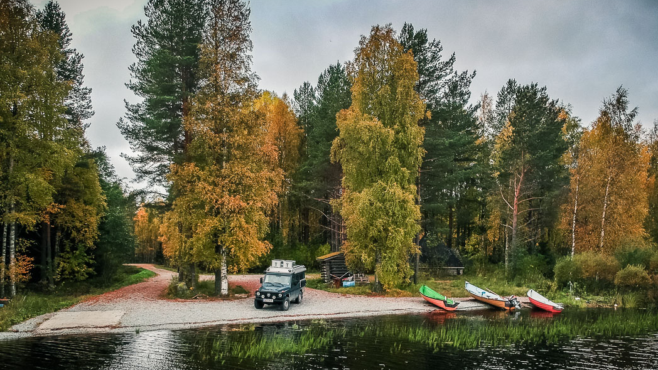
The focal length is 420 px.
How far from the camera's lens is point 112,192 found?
38984 mm

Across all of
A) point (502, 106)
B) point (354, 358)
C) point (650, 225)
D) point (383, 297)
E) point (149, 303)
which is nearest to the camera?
point (354, 358)

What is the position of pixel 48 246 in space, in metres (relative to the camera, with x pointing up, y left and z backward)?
(-4.22, 19.00, -28.72)

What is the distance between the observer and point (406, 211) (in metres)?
30.4

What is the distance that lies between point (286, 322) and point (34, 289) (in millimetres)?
18574

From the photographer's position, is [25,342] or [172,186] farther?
[172,186]

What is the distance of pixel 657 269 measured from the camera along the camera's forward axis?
29854mm

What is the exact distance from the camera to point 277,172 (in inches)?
1155

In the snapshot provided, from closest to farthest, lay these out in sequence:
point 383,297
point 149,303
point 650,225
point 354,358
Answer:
point 354,358, point 149,303, point 383,297, point 650,225

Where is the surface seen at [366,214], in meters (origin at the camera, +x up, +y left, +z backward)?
(-2.11, -2.72, -29.99)

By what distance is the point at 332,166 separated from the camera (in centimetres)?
4225

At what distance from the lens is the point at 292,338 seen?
17585 mm

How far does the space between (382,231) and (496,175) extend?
18.6 m

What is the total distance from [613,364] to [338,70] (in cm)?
3704

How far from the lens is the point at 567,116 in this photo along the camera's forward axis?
5248 centimetres

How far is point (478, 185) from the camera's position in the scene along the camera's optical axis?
155ft

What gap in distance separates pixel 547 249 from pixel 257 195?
3132 centimetres

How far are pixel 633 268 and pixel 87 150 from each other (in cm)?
4005

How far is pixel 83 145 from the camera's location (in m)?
29.0

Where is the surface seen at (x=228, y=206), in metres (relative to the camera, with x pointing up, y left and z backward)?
(-1.37, 6.43, -27.06)

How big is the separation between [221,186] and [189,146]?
358 centimetres

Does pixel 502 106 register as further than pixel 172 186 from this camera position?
Yes

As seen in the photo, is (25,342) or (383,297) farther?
(383,297)
